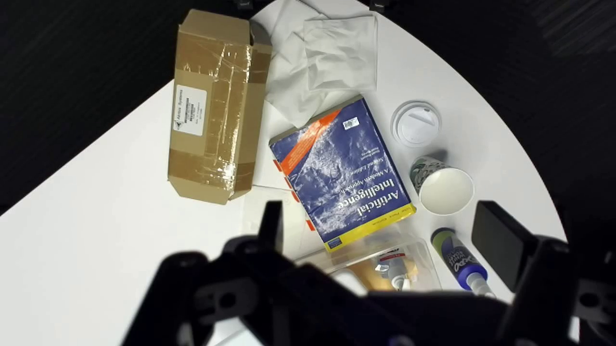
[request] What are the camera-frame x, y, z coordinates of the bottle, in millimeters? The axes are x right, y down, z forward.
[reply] 257, 146, 621
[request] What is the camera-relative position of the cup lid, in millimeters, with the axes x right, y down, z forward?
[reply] 189, -91, 633
